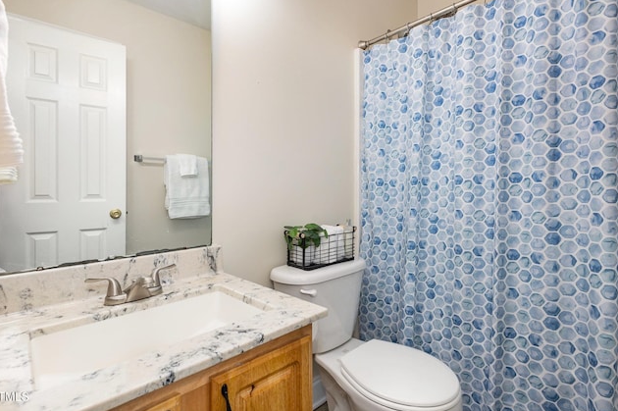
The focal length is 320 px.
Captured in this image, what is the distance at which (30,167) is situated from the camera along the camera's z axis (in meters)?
0.90

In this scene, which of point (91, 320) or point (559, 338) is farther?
point (559, 338)

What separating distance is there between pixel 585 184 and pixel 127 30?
1.67 m

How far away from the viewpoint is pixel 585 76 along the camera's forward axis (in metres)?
1.16

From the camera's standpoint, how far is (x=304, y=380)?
0.88m

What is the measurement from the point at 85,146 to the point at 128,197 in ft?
0.65

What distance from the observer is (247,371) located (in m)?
0.75

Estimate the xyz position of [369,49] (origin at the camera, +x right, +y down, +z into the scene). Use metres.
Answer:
(0.34, -0.88, 1.84)

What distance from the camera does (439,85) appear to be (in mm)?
1551

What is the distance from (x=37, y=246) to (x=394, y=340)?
1.58 m

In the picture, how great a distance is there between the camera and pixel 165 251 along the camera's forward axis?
3.78ft

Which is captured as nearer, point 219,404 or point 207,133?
point 219,404

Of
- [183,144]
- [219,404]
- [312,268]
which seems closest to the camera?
[219,404]

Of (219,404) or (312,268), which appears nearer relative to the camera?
(219,404)

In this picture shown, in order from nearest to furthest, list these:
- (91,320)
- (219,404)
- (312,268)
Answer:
(219,404), (91,320), (312,268)

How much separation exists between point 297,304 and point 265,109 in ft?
2.90

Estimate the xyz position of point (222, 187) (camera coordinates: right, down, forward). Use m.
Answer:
(-0.35, -0.07, 1.31)

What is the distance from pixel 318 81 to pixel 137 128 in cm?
92

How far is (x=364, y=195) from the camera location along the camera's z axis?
1.86 meters

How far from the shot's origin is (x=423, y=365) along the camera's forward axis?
1255 millimetres

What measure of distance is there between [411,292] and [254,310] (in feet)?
3.09

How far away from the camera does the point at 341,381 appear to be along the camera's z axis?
1.26m

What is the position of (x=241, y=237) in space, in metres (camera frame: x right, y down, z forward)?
(-0.29, 0.14, 1.38)
